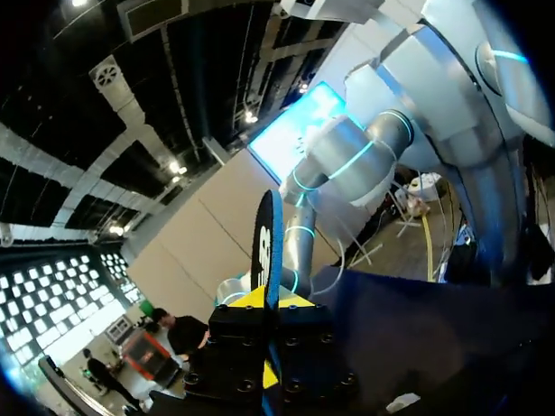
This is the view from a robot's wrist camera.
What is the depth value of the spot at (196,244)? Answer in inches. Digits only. 80.9
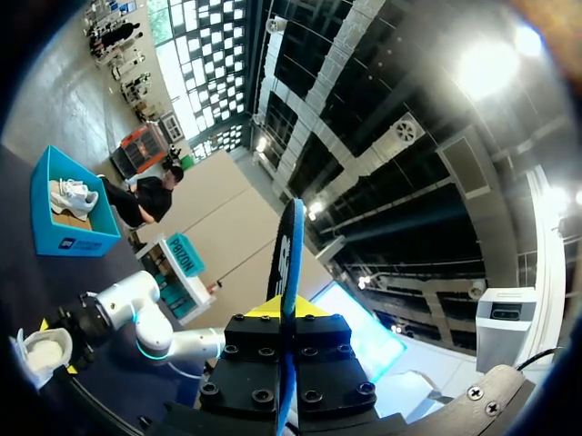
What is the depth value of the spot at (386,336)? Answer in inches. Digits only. 54.3
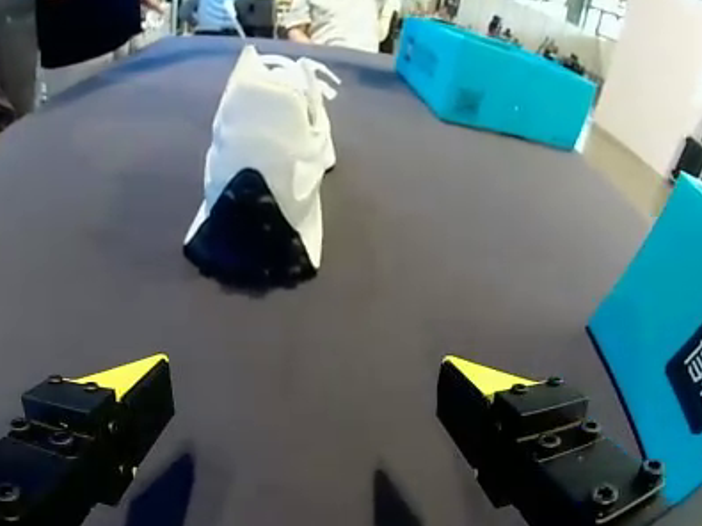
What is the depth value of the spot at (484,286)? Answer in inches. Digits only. 10.7
